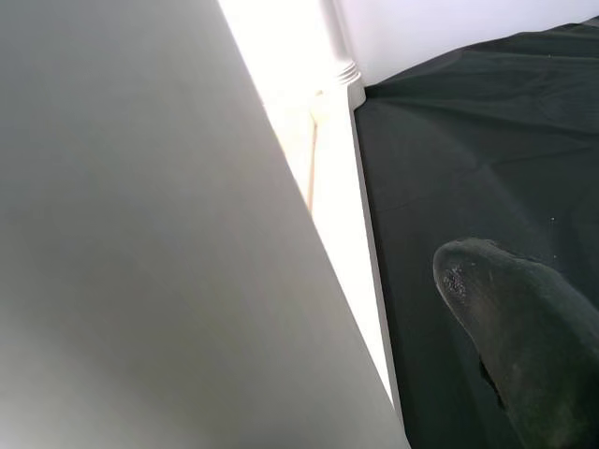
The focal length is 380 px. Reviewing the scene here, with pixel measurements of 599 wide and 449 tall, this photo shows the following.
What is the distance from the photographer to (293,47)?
518mm

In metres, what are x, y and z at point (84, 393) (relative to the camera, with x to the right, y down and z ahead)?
(-0.032, 0.026, 0.057)

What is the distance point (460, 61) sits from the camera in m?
0.458

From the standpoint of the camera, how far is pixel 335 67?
525 mm

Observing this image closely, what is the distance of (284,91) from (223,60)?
51.1cm

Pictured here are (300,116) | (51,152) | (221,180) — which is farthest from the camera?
(300,116)

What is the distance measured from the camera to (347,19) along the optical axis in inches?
19.61

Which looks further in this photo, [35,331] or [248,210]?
[248,210]

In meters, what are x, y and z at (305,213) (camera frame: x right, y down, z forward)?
(0.002, -0.002, 0.090)

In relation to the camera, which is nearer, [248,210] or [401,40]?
[248,210]

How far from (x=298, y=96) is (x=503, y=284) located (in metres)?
0.512

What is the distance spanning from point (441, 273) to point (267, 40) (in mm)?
504

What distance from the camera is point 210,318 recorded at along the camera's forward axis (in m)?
0.062

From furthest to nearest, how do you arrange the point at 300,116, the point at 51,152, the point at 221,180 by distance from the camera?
the point at 300,116 > the point at 221,180 > the point at 51,152

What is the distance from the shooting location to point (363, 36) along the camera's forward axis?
507mm

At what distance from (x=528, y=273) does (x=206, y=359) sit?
0.064 metres

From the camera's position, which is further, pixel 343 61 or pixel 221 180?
pixel 343 61

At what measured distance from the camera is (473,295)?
0.265 ft

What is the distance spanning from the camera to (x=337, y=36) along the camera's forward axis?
509 millimetres

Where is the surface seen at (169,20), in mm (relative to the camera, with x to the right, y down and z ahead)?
(-17, -27, 50)

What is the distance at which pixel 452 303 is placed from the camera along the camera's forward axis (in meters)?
0.087

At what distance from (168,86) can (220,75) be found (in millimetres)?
13
